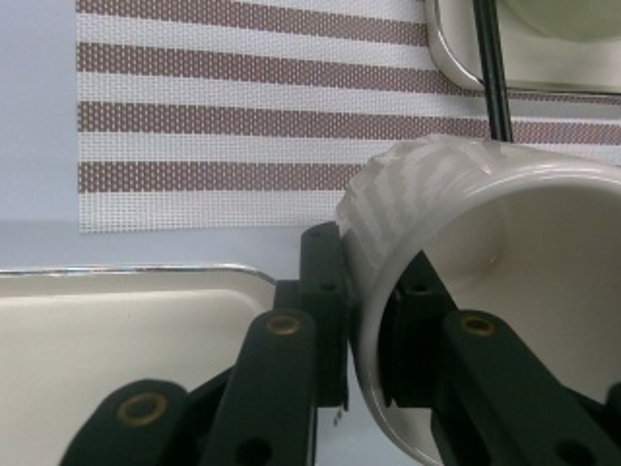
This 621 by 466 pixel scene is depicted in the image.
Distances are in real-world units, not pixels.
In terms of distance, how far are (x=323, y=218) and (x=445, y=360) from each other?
0.111 metres

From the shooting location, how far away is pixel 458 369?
2.57 inches

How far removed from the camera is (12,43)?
0.151m

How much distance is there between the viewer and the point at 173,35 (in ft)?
0.545

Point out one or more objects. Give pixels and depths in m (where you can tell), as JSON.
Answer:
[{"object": "black chopstick", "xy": [493, 74], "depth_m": 0.179}, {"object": "metal tray", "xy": [47, 340], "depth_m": 0.143}, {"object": "striped placemat", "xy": [222, 96], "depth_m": 0.170}, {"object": "small tray", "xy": [559, 66], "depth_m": 0.217}, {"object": "white ribbed cup", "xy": [522, 263]}]

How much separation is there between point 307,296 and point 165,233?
0.098m

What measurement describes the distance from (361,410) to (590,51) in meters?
0.220

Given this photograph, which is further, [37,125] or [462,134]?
[462,134]

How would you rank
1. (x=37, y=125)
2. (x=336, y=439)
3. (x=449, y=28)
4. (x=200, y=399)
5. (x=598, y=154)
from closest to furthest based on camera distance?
(x=200, y=399) → (x=37, y=125) → (x=336, y=439) → (x=449, y=28) → (x=598, y=154)

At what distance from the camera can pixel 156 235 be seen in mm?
160

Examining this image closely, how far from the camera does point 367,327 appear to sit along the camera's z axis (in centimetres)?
8.2

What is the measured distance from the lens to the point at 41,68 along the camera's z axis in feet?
0.501

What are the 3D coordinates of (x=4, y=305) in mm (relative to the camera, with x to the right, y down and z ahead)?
(-101, 24, 139)

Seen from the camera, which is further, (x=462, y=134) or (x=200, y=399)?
(x=462, y=134)

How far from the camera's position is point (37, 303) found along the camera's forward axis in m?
0.141

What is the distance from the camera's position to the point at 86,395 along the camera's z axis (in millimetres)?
147

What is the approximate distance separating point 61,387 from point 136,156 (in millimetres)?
86

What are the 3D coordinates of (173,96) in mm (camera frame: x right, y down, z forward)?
(-53, -54, 165)
